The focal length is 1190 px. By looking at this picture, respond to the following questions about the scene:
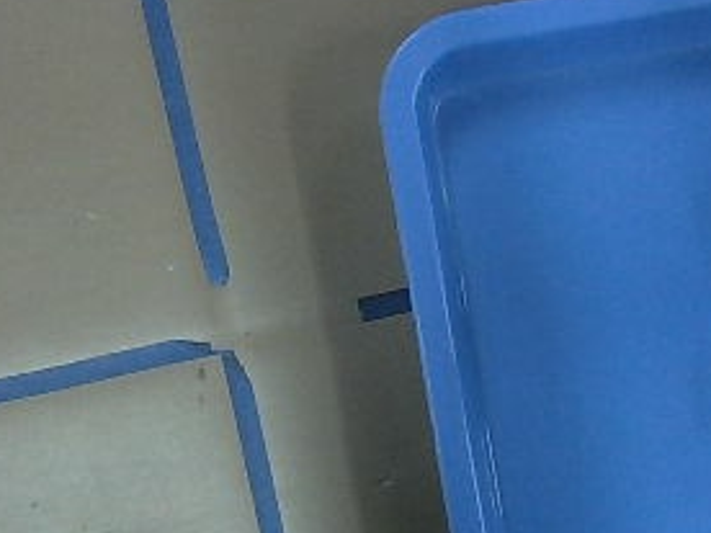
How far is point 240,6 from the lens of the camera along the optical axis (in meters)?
0.507

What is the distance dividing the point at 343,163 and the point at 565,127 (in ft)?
0.307

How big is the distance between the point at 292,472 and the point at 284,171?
0.127 meters

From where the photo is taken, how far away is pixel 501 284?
1.657 ft

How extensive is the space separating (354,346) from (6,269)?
0.489 feet

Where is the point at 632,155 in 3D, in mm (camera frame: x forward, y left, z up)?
(508, -116, 46)

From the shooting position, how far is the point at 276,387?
503 millimetres

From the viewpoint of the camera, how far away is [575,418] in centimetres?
50.5

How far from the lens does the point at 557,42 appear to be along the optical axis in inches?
19.11

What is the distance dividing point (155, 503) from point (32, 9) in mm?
212

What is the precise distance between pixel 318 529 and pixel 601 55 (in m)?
0.231

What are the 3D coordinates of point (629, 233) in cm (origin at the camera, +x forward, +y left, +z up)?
(50.8, -11.5, 1.4)

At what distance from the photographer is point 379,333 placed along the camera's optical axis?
0.505 metres

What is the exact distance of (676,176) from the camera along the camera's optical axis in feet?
1.669

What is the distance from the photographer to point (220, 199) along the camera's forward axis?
504 millimetres

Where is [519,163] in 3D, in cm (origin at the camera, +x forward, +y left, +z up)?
(50.6, -6.8, 4.3)

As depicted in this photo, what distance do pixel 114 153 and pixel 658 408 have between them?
253 mm

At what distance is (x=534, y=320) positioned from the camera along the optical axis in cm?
50.5
